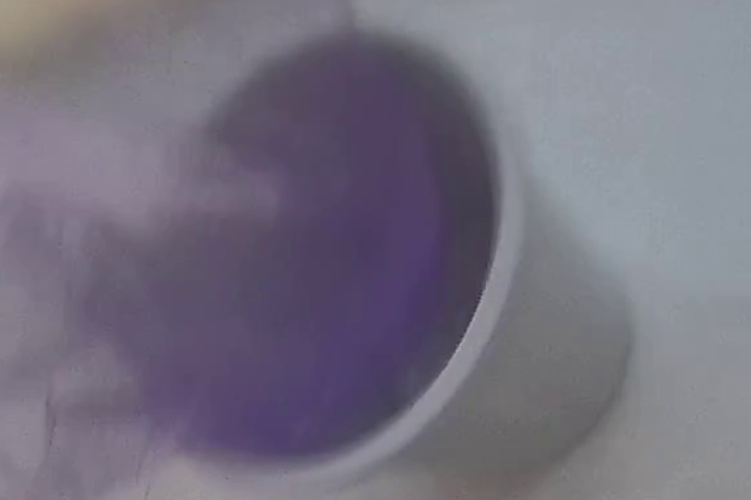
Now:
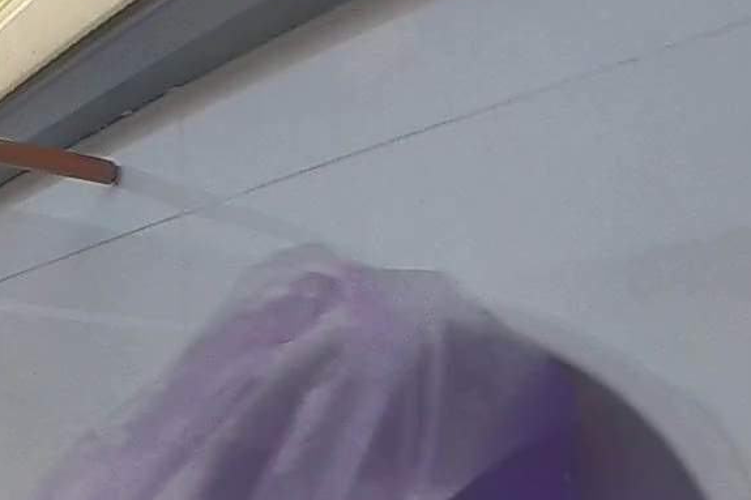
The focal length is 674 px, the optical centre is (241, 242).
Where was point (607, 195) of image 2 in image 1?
[572, 92]
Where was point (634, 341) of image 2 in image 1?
[565, 206]
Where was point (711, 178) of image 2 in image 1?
[655, 88]
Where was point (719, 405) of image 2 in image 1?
[621, 266]
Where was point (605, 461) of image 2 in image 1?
hidden
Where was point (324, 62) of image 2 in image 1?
out of view
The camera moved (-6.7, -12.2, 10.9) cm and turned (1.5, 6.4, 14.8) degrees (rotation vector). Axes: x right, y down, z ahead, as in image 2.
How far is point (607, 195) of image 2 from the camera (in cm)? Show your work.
Same point in image 1: (572, 92)
Lens distortion: too large to triangulate
Depth: about 38.2 cm
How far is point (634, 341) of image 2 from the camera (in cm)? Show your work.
Same point in image 1: (565, 206)
Lens distortion: too large to triangulate
Depth: about 36.2 cm
